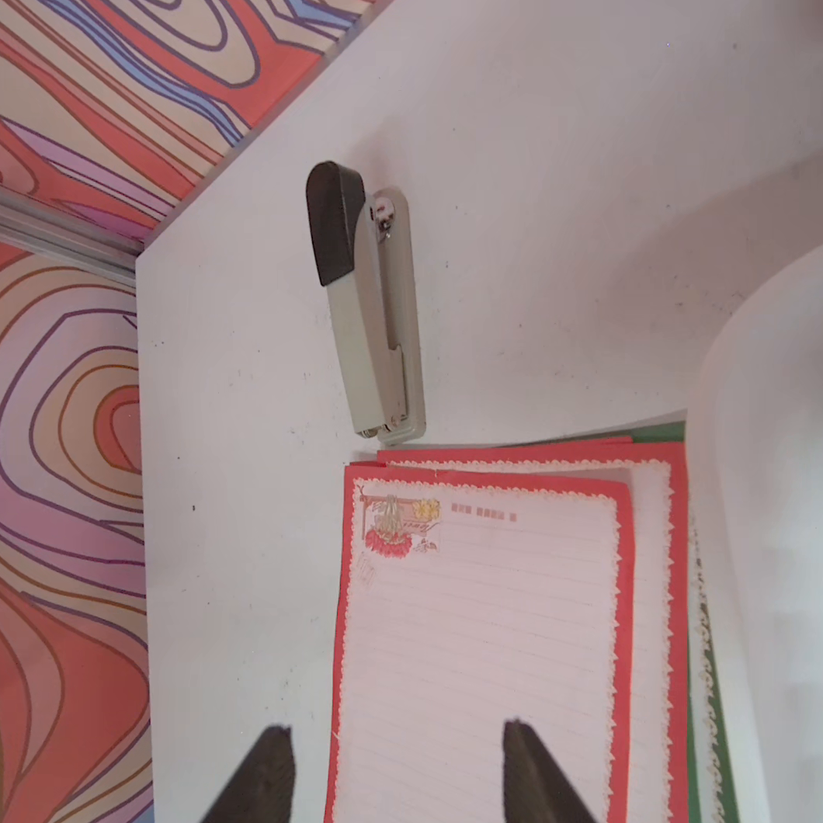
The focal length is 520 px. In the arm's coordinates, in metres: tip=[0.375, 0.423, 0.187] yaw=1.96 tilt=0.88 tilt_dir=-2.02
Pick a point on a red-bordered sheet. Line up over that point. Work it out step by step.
Red-bordered sheet: pixel (397, 501)
Where the gripper would land: (654, 632)
Offset right in the picture ≈ -0.142 m
Offset up in the picture ≈ 0.059 m
Picture right, in the arm's axes = (cos(yaw), sin(yaw)) = (cos(1.96), sin(1.96)) = (-0.379, 0.925)
Picture up, in the arm's axes = (-sin(yaw), cos(yaw)) = (-0.925, -0.379)
Move = offset right * picture right + offset up * picture up = -0.142 * (-0.379, 0.925) + 0.059 * (-0.925, -0.379) = (-0.001, -0.154) m
New position = tip + move = (0.375, 0.423) + (-0.001, -0.154) = (0.374, 0.269) m
Length of the move = sqrt((-0.001)^2 + (-0.154)^2) = 0.154 m
Already lined up (within 0.02 m)? 0.154 >= 0.02, so no
